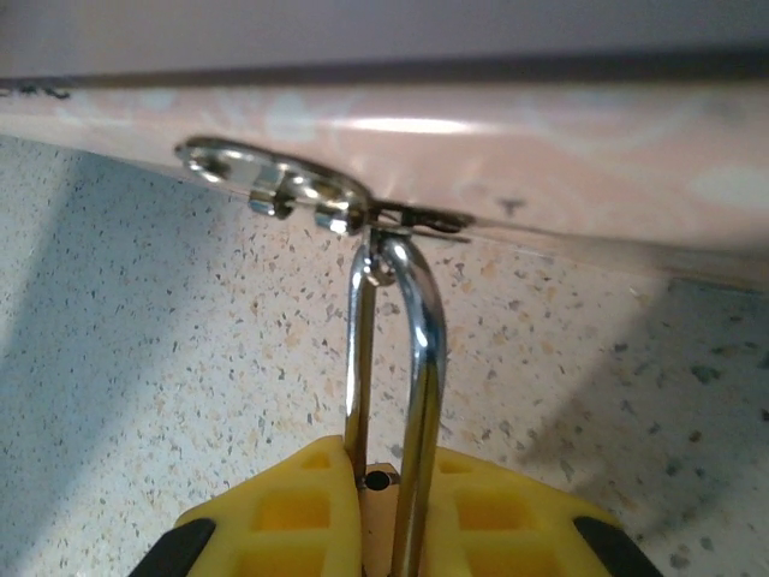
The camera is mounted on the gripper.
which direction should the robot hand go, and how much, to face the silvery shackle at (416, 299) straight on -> 0.3 cm to the right / 4.4 cm up
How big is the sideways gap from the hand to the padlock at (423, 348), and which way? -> 0.4 cm to the right
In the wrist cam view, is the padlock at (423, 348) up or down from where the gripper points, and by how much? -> 3.9 cm up
